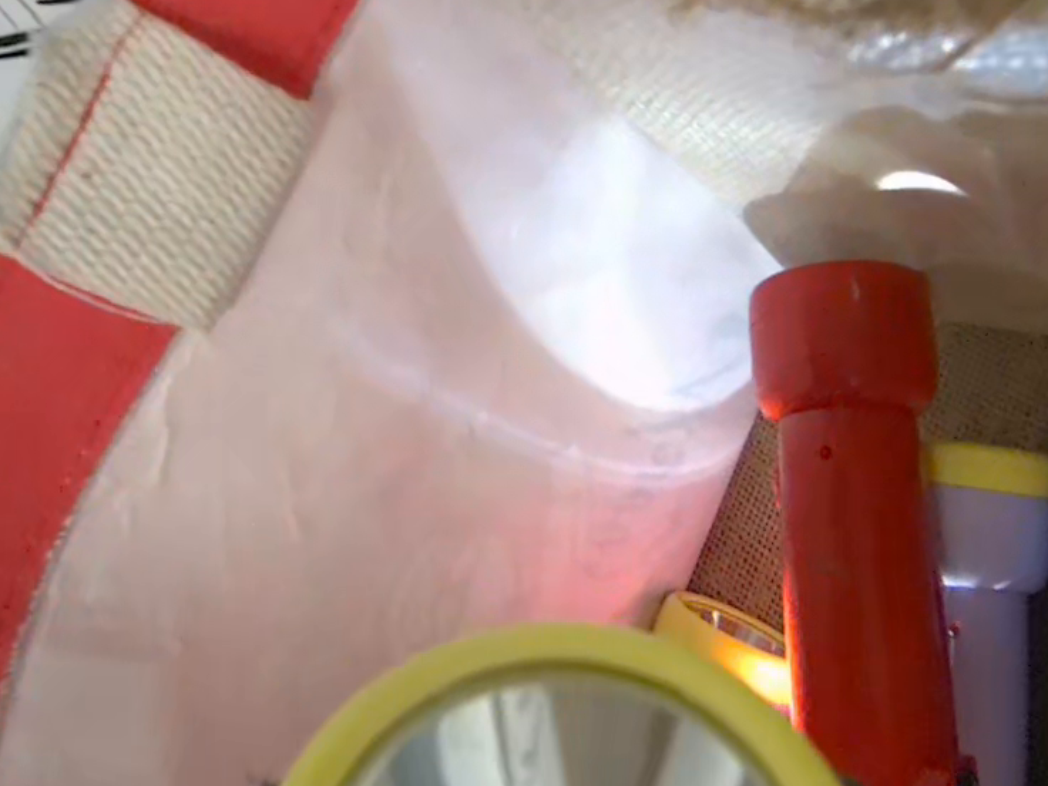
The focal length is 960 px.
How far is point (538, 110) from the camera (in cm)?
18.8
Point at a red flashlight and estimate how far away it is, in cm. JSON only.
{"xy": [837, 321], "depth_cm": 22.9}
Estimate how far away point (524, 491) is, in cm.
24.0
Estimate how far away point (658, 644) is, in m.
0.08
